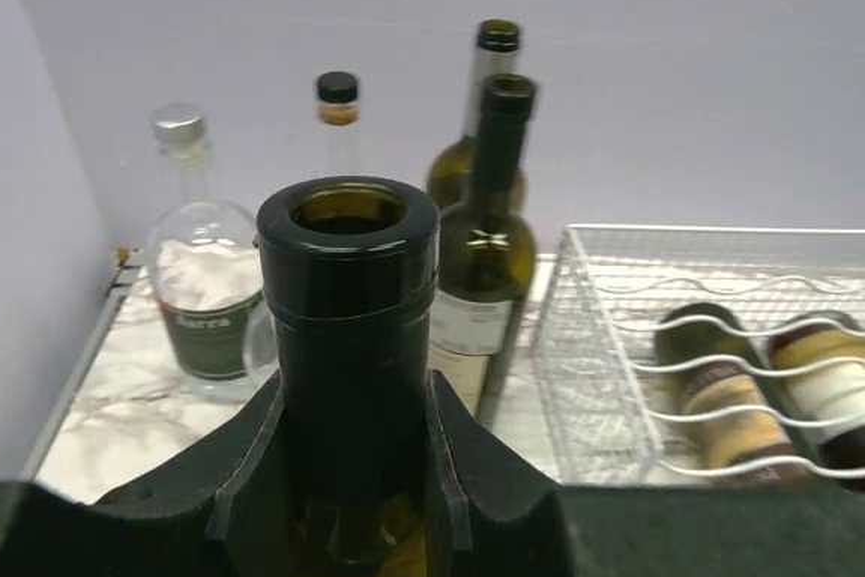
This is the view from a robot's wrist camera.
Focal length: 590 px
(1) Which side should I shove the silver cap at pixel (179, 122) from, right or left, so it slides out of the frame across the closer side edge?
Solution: Right.
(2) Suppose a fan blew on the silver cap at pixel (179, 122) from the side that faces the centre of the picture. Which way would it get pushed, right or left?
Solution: Left.
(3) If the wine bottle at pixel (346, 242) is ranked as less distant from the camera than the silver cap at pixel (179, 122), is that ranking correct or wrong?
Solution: Correct.
